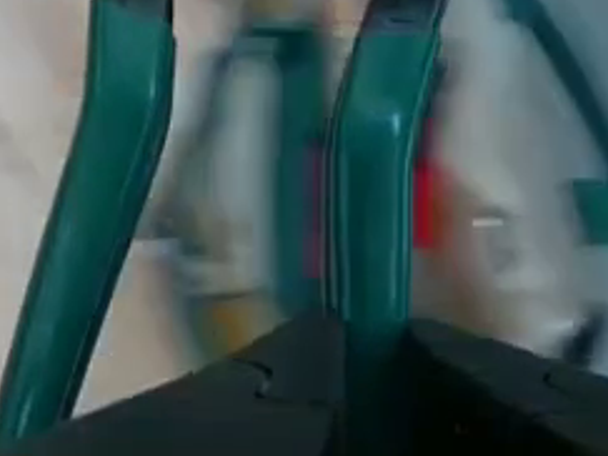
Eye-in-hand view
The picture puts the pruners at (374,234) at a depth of 9.7 cm.
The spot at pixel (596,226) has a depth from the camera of 31.1 cm.
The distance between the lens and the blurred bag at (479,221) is 32.1 cm.
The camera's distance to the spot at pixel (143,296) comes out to 36.8 cm.
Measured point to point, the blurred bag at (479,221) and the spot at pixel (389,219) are 23.0 cm apart.
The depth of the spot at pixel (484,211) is 32.1 cm.
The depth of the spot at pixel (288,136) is 25.9 cm.
